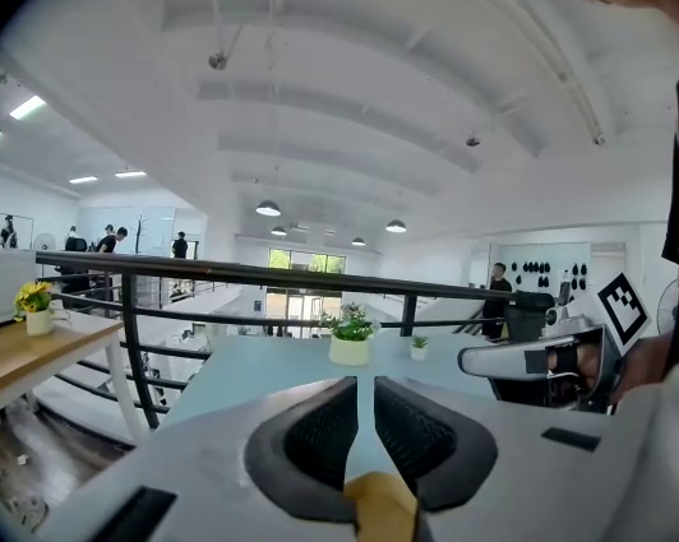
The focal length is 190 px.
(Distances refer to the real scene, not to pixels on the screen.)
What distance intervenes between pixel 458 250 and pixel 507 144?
8.461ft

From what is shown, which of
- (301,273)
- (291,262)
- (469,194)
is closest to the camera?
(301,273)

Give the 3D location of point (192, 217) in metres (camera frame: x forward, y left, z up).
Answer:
(4.357, 3.798, 1.398)

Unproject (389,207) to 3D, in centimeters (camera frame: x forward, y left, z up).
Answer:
(569.3, -152.3, 198.8)

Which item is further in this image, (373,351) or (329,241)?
(329,241)

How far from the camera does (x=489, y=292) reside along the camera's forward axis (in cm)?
113.4

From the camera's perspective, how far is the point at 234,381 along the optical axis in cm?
38.8

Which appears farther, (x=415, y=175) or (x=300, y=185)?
(x=300, y=185)

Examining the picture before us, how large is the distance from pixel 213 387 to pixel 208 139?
14.943 ft

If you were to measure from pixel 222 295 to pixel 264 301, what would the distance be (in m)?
1.709

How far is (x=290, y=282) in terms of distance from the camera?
0.806 metres

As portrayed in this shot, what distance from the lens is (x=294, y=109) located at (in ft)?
9.031

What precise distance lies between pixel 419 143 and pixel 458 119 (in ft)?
2.872

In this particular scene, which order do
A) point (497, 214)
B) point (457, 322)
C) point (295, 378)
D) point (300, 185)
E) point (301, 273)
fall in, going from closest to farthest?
1. point (295, 378)
2. point (301, 273)
3. point (457, 322)
4. point (497, 214)
5. point (300, 185)

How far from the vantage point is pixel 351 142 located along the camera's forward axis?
3522 millimetres

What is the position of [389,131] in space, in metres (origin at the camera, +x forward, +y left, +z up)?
(2.966, -0.834, 2.490)

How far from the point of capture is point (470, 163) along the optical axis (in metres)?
3.309

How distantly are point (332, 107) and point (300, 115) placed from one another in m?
0.607

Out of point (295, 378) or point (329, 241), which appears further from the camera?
point (329, 241)

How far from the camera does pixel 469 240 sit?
159.46 inches

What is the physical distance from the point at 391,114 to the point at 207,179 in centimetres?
383.0

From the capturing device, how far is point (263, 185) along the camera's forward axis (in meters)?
5.091

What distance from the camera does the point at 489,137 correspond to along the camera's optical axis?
95.20 inches
